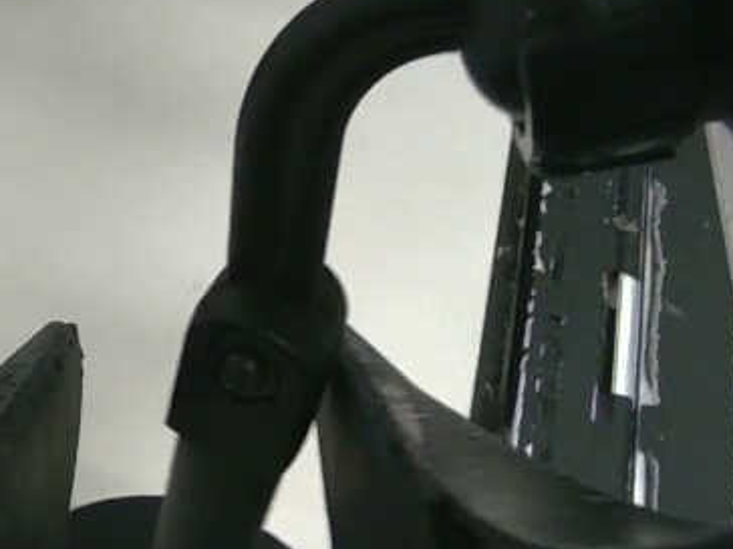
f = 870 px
What's the depth to point column 141, row 115 (centimetres)? No need to be exact.
Answer: About 44 cm.
How much farther away does point column 419, row 171 sit than the black bent-stem phone stand @ column 288, row 131 (centimetres)? No need to be exact.
Answer: About 37 cm.
Estimate the distance that separates point column 256, row 177 and the black bent-stem phone stand @ column 288, row 131. Report lengths in centimetres. No need to be exact.
Answer: About 1 cm.
distance from camera to point column 480, row 461 (centimetres)? No need to be exact.
Answer: About 9 cm.
